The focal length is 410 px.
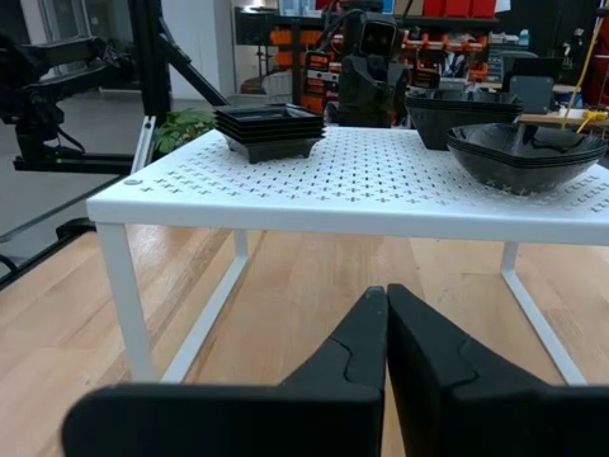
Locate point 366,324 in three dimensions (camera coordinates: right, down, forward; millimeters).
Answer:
(12, 19, 79)

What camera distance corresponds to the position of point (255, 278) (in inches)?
17.49

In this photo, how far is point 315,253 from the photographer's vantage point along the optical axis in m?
0.494

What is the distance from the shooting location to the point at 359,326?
77 millimetres

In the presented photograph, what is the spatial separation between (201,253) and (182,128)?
0.261 meters

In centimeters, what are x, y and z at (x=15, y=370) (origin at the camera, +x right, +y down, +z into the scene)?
(-22.0, 10.8, 33.1)

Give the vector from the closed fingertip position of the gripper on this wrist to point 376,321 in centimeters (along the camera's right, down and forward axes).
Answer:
(-0.6, -0.1, -2.8)

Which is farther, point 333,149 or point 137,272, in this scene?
point 137,272

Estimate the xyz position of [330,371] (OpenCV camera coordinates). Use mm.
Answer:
(4, 22, 62)

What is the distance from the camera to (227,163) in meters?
0.300

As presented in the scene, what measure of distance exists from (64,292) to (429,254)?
0.395 meters

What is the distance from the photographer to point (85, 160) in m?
0.785

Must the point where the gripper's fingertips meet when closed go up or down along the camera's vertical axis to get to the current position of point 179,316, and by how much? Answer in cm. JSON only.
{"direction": "down", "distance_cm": 6.2}

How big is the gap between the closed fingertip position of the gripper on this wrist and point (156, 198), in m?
0.163

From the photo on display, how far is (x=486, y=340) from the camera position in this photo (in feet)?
1.151

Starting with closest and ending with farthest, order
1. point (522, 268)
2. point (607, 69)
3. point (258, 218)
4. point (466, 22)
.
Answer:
point (258, 218) < point (522, 268) < point (466, 22) < point (607, 69)

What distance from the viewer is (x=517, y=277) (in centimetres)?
43.7

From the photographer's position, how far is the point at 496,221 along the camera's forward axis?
0.691 ft

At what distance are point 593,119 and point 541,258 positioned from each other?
1.916 meters

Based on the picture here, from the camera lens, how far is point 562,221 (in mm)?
206

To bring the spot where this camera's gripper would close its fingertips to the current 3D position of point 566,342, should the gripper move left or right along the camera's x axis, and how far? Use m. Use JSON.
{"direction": "right", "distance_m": 0.213}

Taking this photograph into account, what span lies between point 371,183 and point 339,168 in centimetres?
4.0

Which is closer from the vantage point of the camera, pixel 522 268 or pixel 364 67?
pixel 522 268

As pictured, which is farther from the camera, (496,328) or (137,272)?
(137,272)

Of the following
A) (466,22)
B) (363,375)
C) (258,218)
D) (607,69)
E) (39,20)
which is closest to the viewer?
(363,375)

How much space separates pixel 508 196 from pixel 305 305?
222mm

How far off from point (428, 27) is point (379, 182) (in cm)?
208.9
